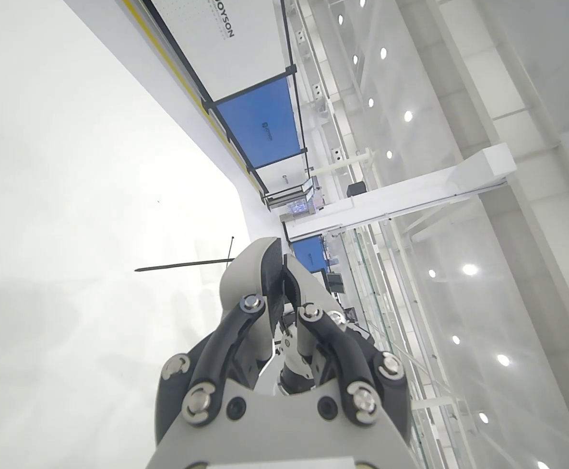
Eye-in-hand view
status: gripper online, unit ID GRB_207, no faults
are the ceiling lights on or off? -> The ceiling lights are on.
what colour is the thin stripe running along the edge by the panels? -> Yellow
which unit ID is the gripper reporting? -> The gripper is reporting unit ID GRB_207.
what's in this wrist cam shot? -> A robot gripper points out over a plain white surface in a bright indoor hall, with blue and white panels, a white beam and ceiling lights in the background.
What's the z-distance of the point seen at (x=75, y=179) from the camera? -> 0.22 m, roughly.
